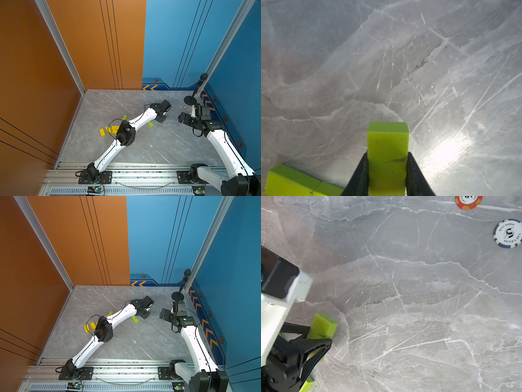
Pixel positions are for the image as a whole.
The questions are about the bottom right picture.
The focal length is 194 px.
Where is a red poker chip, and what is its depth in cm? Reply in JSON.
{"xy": [469, 196], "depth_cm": 29.7}
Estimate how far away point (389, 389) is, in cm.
27.8
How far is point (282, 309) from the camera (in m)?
0.19
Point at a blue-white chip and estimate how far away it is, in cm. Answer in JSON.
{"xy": [508, 233], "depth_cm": 27.0}
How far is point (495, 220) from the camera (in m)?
0.28
